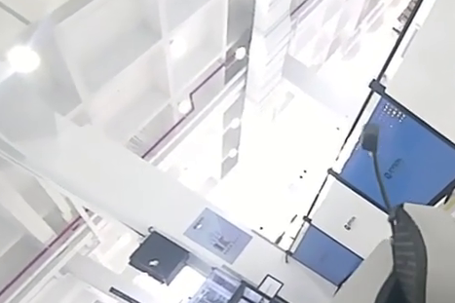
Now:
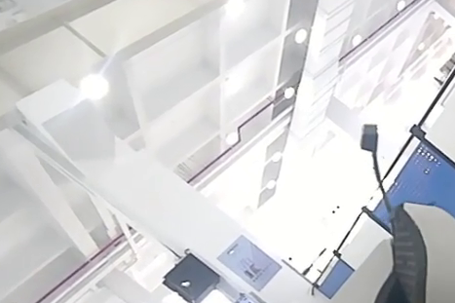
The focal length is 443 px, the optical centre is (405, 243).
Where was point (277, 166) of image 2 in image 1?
[236, 133]
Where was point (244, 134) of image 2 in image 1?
[197, 101]
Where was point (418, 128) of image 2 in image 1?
[377, 82]
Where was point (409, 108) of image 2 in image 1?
[368, 62]
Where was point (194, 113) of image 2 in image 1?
[140, 81]
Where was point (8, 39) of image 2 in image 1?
out of view
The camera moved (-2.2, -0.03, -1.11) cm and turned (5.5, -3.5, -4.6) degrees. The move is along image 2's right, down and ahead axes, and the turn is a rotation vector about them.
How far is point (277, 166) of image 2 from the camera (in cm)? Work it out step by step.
In image 1: (236, 133)
Lens distortion: small
Corrected for the turn = (236, 133) rotated by (-5.5, 3.5, 4.6) degrees = (277, 167)
Disparity in y = 167 - 166 = 1 px, too small to triangulate
Estimated depth ≈ 750.3 cm
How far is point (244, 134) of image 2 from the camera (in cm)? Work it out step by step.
In image 1: (197, 101)
Lens distortion: small
Corrected for the turn = (197, 101) rotated by (-5.5, 3.5, 4.6) degrees = (244, 135)
Disparity in y = 135 - 134 = 1 px, too small to triangulate
Estimated depth ≈ 729.6 cm
